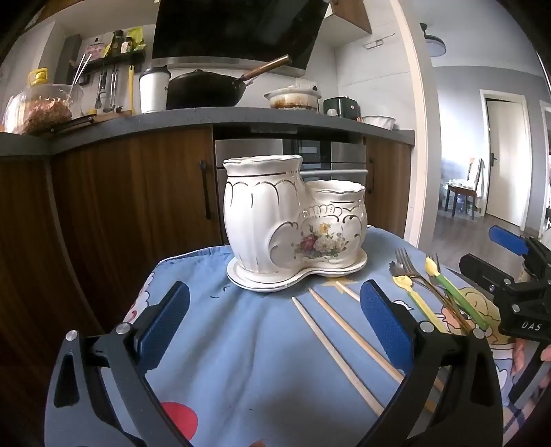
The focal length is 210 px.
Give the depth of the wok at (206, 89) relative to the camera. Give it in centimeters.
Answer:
59.0 centimeters
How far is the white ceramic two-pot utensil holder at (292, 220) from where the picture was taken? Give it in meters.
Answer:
0.205 meters
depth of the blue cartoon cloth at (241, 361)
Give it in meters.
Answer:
0.146 meters
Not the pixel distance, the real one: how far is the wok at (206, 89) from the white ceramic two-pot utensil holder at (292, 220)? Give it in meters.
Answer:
0.646 meters
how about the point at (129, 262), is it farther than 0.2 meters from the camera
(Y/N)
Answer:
Y
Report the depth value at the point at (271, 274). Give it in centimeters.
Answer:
22.9 centimeters
